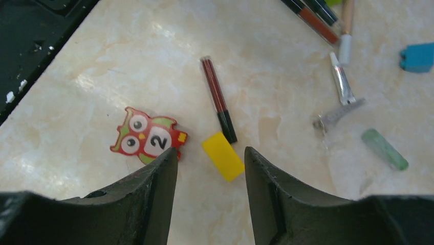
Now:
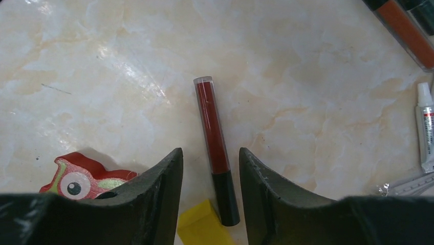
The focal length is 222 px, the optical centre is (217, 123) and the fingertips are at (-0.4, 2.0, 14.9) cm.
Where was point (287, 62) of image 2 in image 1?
[252, 46]
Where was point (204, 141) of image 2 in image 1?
[210, 96]
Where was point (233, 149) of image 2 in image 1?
[227, 99]
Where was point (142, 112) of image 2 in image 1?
[170, 81]
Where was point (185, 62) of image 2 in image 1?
[192, 50]
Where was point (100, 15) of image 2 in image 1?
[140, 26]
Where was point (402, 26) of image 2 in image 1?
[314, 21]
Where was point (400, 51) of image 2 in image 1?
[317, 36]
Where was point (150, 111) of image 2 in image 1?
[175, 80]
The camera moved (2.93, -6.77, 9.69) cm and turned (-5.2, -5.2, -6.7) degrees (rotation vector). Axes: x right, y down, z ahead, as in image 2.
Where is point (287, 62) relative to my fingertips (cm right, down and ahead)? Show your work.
In image 1: (252, 46)
Lens distortion: small
Corrected for the turn = (252, 46) rotated by (5.2, 5.2, 6.7) degrees = (285, 27)
Parallax in y = 27 − 62 = -35 px
Pixels from centre = 27 − 123 = -96 px
Depth = (focal length × move down − pixels from centre × move ahead) ÷ parallax = (222 × (-6.77) − (-96) × 9.69) ÷ (-35) = (-1502.94 − (-930.24)) ÷ (-35) = -572.7 ÷ (-35) = 16.4 cm
Right of the camera = (x − centre x) × depth ÷ focal length = (287 − 217) × 16.4 ÷ 222 = 5.2 cm
Down from the camera = (y − centre y) × depth ÷ focal length = (62 − 123) × 16.4 ÷ 222 = -4.5 cm
From the fingertips = (right, down, depth) − fingertips = (5.2, -4.5, 16.4) − (-0.4, 2.0, 14.9) = (5.6, -6.5, 1.5) cm
If I closed now, would that point be between the fingertips? no
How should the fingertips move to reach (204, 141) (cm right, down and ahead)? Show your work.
In image 1: (210, 96)
Lens distortion: small
Corrected for the turn = (210, 96) rotated by (5.2, 5.2, 6.7) degrees = (235, 76)
Parallax in y = 76 − 141 = -65 px
Pixels from centre = 76 − 123 = -47 px
Depth = (focal length × move down − pixels from centre × move ahead) ÷ parallax = (222 × (-6.77) − (-47) × 9.69) ÷ (-65) = (-1502.94 − (-455.43)) ÷ (-65) = -1047.51 ÷ (-65) = 16.1 cm
Right of the camera = (x − centre x) × depth ÷ focal length = (204 − 217) × 16.1 ÷ 222 = -0.9 cm
Down from the camera = (y − centre y) × depth ÷ focal length = (141 − 123) × 16.1 ÷ 222 = 1.3 cm
From the fingertips = (right, down, depth) − fingertips = (-0.9, 1.3, 16.1) − (-0.4, 2.0, 14.9) = (-0.5, -0.7, 1.2) cm
If I closed now, would that point be between the fingertips? maybe
